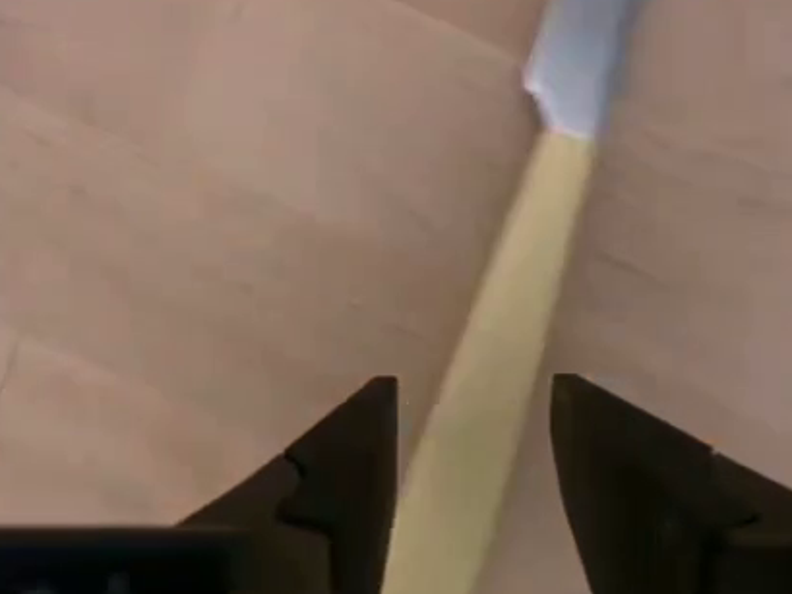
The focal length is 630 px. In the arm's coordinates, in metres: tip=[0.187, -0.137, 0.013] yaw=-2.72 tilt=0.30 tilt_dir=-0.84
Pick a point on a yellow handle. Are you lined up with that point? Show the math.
Yellow handle: pixel (510, 308)
Going straight down, the gripper lands at: (472, 371)
Gap right in the picture ≈ 0.008 m
Gap up in the picture ≈ 0.014 m
Picture right, in the arm's axes = (cos(yaw), sin(yaw)) = (cos(-2.72), sin(-2.72)) = (-0.912, -0.409)
Picture up, in the arm's axes = (-sin(yaw), cos(yaw)) = (0.409, -0.912)
Move = gap right × picture right + gap up × picture up = 0.008 × (-0.912, -0.409) + 0.014 × (0.409, -0.912) = (-0.002, -0.016) m
Target = tip + move = (0.187, -0.137) + (-0.002, -0.016) = (0.185, -0.153) m
Length of the move = √((-0.002)² + (-0.016)²) = 0.016 m
Lined up (within 0.02 m)? 0.016 < 0.02, so yes
